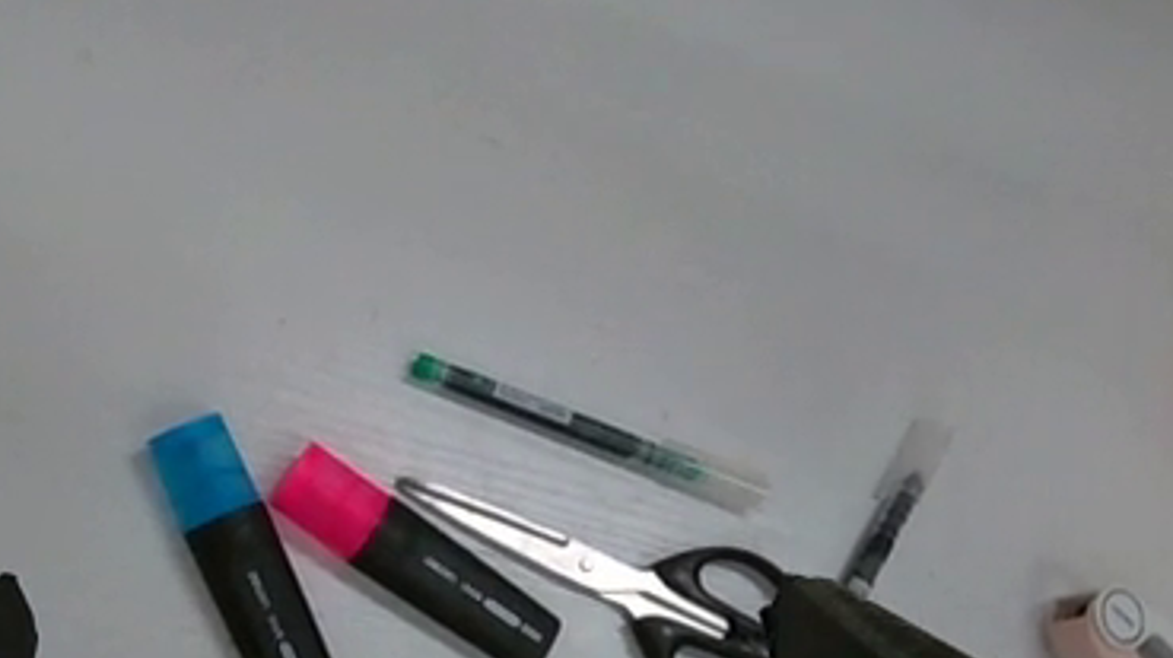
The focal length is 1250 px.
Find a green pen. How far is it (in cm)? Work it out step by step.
Location: (662, 462)
Edges: (410, 363), (760, 498)
Size in the image = √((760 − 410)² + (498 − 363)²) = 375 px
Physical size ≈ 14.3 cm
Depth = focal length × physical size / size in the image = 1250 × 14.3 / 375 = 47.7 cm
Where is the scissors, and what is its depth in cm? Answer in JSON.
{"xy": [669, 605], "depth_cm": 43.8}
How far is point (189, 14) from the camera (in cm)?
44.3
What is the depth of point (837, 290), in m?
0.507
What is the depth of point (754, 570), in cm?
45.6
